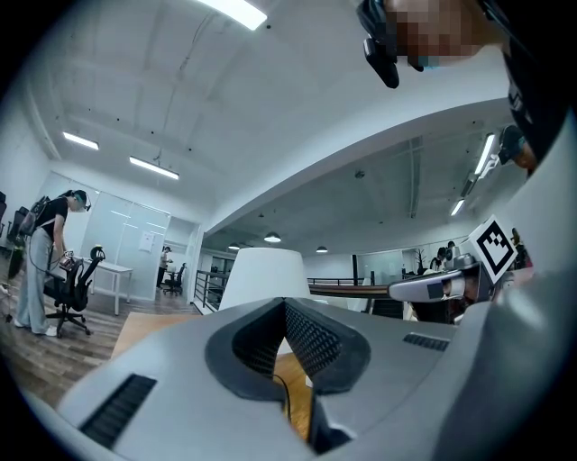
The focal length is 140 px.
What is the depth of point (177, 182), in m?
3.130
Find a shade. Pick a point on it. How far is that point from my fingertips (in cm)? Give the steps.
Where the fingertips would meet: pixel (296, 293), depth ≈ 11.0 cm
Shade: pixel (263, 275), depth ≈ 20.8 cm
Forward = object depth − fingertip depth = 20.8 − 11.0 = 9.8 cm
Right of the fingertips ≈ -4.5 cm
Down from the fingertips ≈ 1.6 cm
Distance = √(forward² + right² + down²) = √(9.8² + (-4.5)² + 1.6²) = 10.9 cm
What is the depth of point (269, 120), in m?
2.003
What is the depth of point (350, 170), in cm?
272.7
